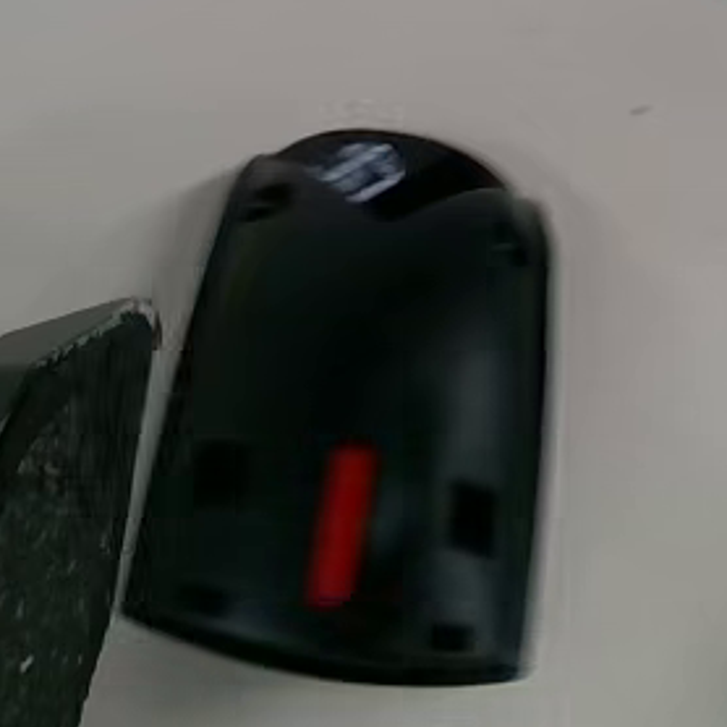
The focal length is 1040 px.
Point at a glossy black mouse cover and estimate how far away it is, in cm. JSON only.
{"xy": [346, 472], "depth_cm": 15.0}
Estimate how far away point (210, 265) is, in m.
0.186
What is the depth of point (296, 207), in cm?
18.5
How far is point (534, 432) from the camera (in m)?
0.166
